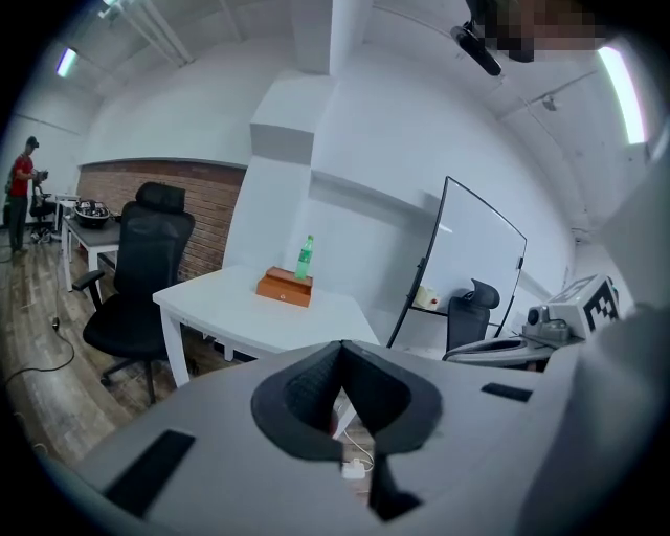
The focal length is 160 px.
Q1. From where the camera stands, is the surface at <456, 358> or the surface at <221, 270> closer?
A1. It looks like the surface at <456, 358> is nearer.

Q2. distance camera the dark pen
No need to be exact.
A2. I don't see a dark pen.

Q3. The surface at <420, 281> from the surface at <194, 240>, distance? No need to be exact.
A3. 175cm

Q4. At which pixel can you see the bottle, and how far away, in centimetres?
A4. <306, 259>, 80cm

